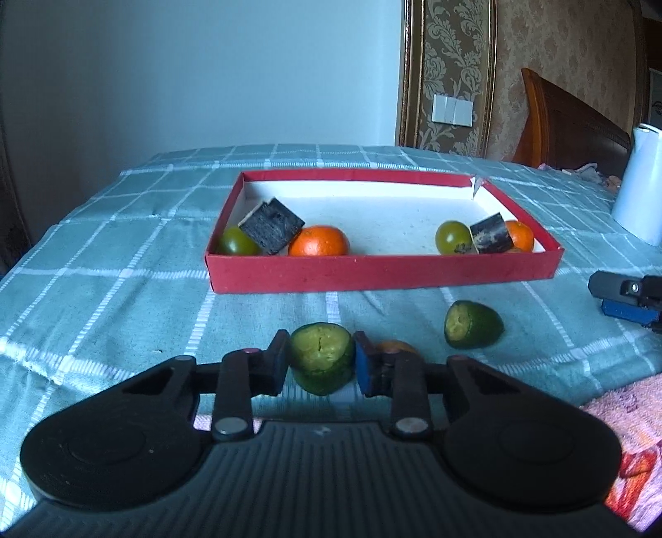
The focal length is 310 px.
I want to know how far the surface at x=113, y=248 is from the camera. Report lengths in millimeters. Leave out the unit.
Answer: 266
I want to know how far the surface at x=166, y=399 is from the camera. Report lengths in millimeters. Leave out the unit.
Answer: 67
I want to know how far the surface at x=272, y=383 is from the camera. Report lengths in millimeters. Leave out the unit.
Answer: 98
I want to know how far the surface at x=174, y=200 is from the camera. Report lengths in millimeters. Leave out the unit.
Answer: 365
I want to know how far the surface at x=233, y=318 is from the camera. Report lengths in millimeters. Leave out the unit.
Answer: 199
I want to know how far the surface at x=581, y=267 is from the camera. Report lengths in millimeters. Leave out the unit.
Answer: 264
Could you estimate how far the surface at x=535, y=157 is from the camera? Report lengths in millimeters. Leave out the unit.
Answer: 974
